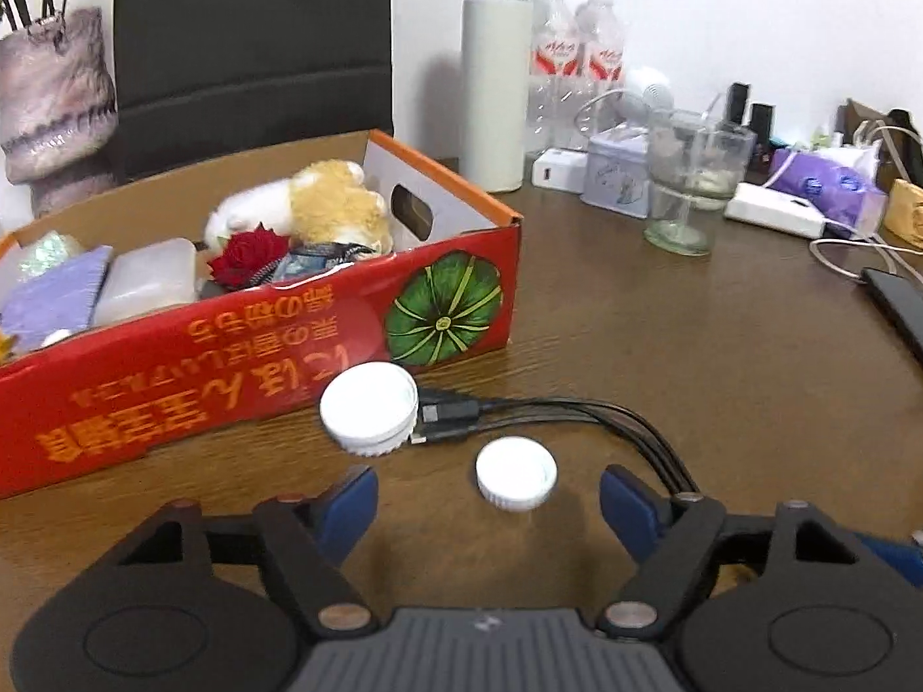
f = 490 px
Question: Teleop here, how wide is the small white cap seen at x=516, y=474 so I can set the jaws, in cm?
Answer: About 3.1 centimeters across.

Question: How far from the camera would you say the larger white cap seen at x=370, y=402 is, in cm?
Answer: Its depth is about 19.1 centimeters.

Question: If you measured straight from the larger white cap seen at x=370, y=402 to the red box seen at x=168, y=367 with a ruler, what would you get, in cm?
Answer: Looks like 8.3 centimeters.

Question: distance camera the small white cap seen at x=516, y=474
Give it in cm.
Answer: The small white cap seen at x=516, y=474 sits about 17.7 centimeters away.

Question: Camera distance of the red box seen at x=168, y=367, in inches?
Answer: 6.3 inches.

